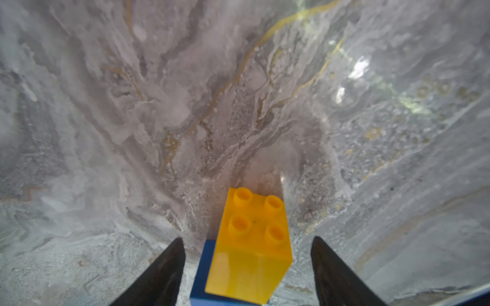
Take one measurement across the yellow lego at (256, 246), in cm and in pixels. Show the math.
Real size ~ 3.1 cm
Edges: (217, 238), (292, 255)
Size in pixels = sqrt((292 - 217)**2 + (255 - 238)**2) = 77 px
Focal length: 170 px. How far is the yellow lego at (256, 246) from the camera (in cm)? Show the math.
Distance from the camera = focal length * real size / size in pixels = 170 * 3.1 / 77 = 6.8 cm
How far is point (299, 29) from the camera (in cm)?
6.1
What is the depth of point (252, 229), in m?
0.073
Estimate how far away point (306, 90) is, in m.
0.070
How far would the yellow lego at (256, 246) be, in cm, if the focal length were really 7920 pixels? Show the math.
Distance from the camera = focal length * real size / size in pixels = 7920 * 3.1 / 77 = 318.9 cm
